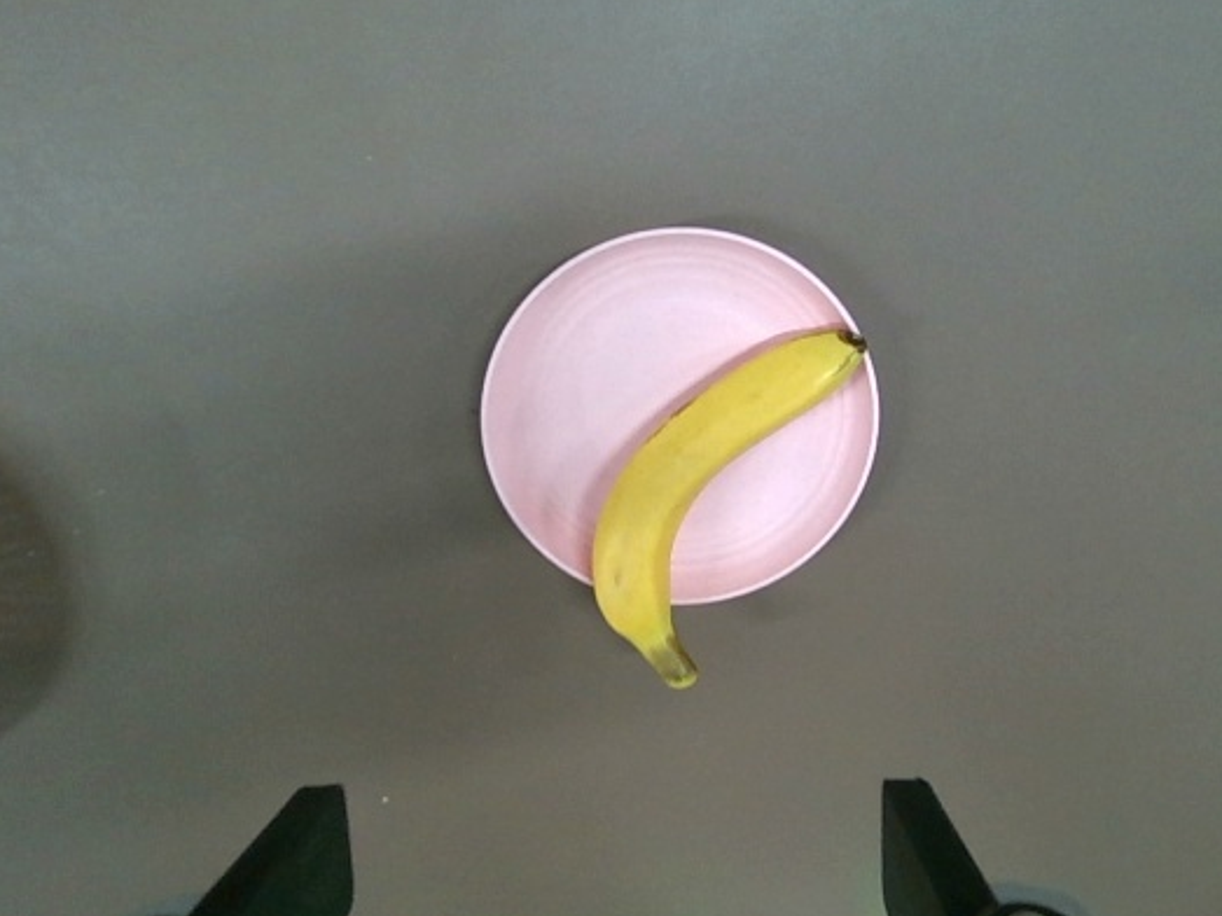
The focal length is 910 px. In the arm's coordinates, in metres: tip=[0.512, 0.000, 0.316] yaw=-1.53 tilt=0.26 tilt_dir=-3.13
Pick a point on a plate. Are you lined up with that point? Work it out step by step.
Plate: pixel (653, 311)
Where the gripper would land: (652, 359)
Gap right in the picture ≈ 0.001 m
Gap up in the picture ≈ 0.024 m
Picture right, in the arm's axes = (cos(yaw), sin(yaw)) = (cos(-1.53), sin(-1.53)) = (0.041, -0.999)
Picture up, in the arm's axes = (-sin(yaw), cos(yaw)) = (0.999, 0.041)
Move = gap right × picture right + gap up × picture up = 0.001 × (0.041, -0.999) + 0.024 × (0.999, 0.041) = (0.024, 0.000) m
New position = tip + move = (0.512, 0.000) + (0.024, 0.000) = (0.536, 0.000) m
Distance to move = √(0.024² + 0.000²) = 0.024 m
Lined up (within 0.02 m)? 0.024 ≥ 0.02, so no
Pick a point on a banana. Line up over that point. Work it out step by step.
Banana: pixel (776, 384)
Where the gripper would land: (652, 359)
Gap right in the picture ≈ 0.059 m
Gap up in the picture ≈ -0.004 m
Picture right, in the arm's axes = (cos(yaw), sin(yaw)) = (cos(-1.53), sin(-1.53)) = (0.041, -0.999)
Picture up, in the arm's axes = (-sin(yaw), cos(yaw)) = (0.999, 0.041)
Move = gap right × picture right + gap up × picture up = 0.059 × (0.041, -0.999) + (-0.004) × (0.999, 0.041) = (-0.002, -0.059) m
New position = tip + move = (0.512, 0.000) + (-0.002, -0.059) = (0.510, -0.059) m
Distance to move = √((-0.002)² + (-0.059)²) = 0.059 m
Already lined up (within 0.02 m)? 0.059 ≥ 0.02, so no
